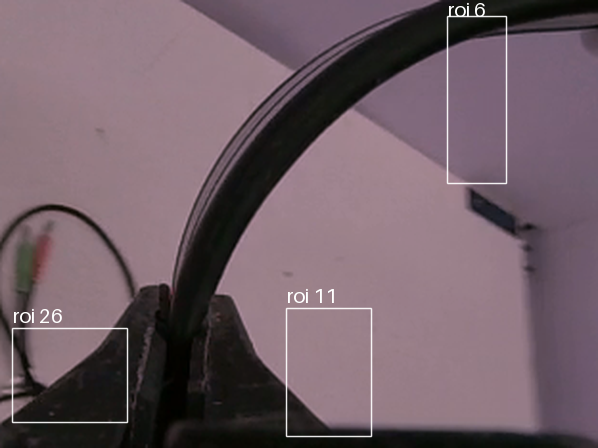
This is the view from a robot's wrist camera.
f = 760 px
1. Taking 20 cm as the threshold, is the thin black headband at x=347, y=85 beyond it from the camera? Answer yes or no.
no
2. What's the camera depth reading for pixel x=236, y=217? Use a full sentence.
Pixel x=236, y=217 has a depth from the camera of 12 cm.
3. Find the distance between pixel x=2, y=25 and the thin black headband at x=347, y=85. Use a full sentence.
From pixel x=2, y=25 to the thin black headband at x=347, y=85 it is 49 cm.
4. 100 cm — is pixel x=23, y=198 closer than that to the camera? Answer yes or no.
yes
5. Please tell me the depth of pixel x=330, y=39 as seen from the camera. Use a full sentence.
The scene depth at pixel x=330, y=39 is 72 cm.
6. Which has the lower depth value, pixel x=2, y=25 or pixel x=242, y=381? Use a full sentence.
For pixel x=2, y=25 versus pixel x=242, y=381, closer to the camera is pixel x=242, y=381.
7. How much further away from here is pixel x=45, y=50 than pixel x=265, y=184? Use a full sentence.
In this image, pixel x=45, y=50 is behind pixel x=265, y=184 by roughly 43 cm.
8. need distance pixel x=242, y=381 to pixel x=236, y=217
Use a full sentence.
Between pixel x=242, y=381 and pixel x=236, y=217, the distance is 3 cm.
